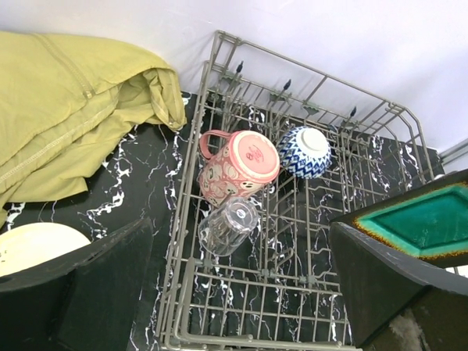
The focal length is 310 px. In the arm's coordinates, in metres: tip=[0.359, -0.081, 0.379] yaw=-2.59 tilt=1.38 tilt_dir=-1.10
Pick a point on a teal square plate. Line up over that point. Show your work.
Teal square plate: at (441, 222)
Where the gripper would land: (154, 313)
Gap right in the picture ≈ 0.333 m
Gap up in the picture ≈ 0.104 m
Picture right, in the arm's axes = (cos(yaw), sin(yaw)) = (cos(-2.59), sin(-2.59)) = (-0.852, -0.524)
Picture up, in the arm's axes = (-sin(yaw), cos(yaw)) = (0.524, -0.852)
Move = gap right × picture right + gap up × picture up = 0.333 × (-0.852, -0.524) + 0.104 × (0.524, -0.852) = (-0.229, -0.263) m
Target = tip + move = (0.359, -0.081) + (-0.229, -0.263) = (0.130, -0.344) m
Distance to move = √((-0.229)² + (-0.263)²) = 0.349 m
Already lined up (within 0.02 m)? 0.349 ≥ 0.02, so no
